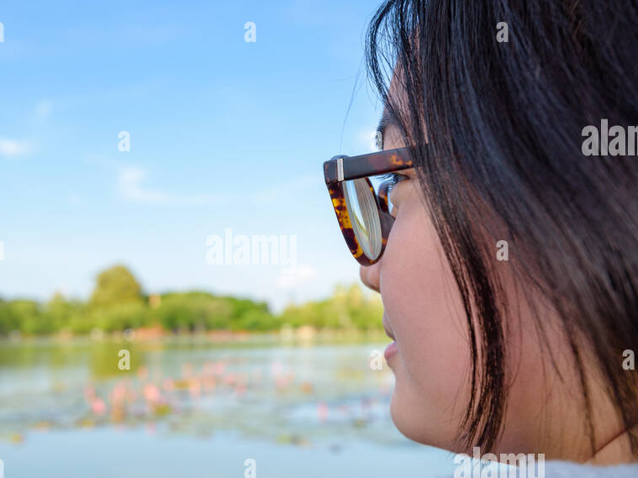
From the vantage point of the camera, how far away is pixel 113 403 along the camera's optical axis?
5.59 meters

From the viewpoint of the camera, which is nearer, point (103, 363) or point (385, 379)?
point (385, 379)

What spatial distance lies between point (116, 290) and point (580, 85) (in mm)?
10098

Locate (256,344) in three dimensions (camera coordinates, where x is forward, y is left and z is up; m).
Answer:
(13.21, 1.33, -2.27)

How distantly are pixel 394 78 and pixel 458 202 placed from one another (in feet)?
0.63

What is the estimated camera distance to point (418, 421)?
624 mm

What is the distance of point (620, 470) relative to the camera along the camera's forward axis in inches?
11.8

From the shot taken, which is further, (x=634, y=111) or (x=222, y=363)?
(x=222, y=363)

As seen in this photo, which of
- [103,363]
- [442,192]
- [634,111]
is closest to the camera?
[634,111]

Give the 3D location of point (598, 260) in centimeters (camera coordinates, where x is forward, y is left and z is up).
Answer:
(44, -18, -2)

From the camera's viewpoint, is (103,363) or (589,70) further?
(103,363)

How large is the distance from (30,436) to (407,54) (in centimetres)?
496

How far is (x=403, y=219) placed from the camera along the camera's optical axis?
596 mm

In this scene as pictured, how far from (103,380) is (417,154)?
23.2ft

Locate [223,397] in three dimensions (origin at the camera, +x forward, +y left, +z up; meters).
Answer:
(6.22, 0.98, -1.62)

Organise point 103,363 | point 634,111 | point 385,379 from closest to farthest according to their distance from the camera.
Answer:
1. point 634,111
2. point 385,379
3. point 103,363

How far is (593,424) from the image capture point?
0.51m

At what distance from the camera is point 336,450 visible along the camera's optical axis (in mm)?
4464

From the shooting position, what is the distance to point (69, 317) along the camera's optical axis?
31.6 ft

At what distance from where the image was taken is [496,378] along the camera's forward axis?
55cm

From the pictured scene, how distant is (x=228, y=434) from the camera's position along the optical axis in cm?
468

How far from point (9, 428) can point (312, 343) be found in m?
8.67

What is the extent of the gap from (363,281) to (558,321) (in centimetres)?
32
